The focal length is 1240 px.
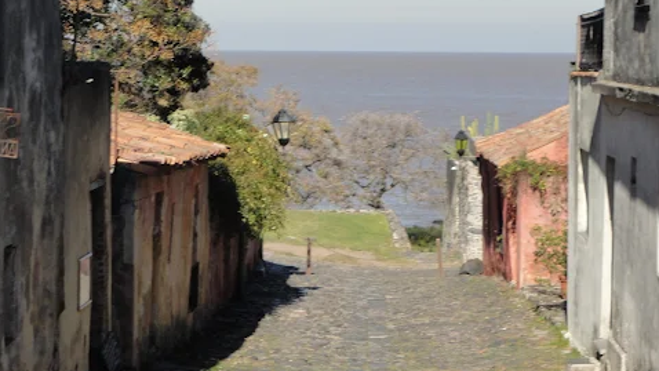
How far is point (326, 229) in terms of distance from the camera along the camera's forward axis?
45.2 m

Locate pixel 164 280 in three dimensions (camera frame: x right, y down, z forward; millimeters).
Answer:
(-2411, 1392, 18117)

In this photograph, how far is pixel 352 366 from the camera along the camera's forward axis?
18.7 meters

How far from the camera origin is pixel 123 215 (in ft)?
51.9

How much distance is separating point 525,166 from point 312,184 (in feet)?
130

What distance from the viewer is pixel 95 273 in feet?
48.4

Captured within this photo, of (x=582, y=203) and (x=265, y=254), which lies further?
(x=265, y=254)

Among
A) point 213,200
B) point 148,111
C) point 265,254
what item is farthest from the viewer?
point 265,254

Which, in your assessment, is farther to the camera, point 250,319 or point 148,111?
point 148,111

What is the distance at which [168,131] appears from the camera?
19.3m

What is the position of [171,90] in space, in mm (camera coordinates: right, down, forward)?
(-3538, -2131, 27828)

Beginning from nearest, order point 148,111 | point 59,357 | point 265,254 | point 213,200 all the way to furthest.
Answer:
1. point 59,357
2. point 213,200
3. point 148,111
4. point 265,254

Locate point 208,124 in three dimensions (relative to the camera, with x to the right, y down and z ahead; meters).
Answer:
(-2.34, -1.18, 24.06)

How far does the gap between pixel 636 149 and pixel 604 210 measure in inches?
95.0

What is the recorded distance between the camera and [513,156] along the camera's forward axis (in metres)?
26.0

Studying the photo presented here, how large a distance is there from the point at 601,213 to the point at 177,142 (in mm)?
6135

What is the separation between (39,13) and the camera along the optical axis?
11.5 metres

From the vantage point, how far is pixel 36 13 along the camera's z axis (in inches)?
448

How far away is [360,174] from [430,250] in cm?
1969

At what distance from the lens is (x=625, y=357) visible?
1491 centimetres

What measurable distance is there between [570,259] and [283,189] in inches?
260

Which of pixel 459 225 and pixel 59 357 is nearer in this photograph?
pixel 59 357

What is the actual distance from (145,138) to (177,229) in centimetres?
202
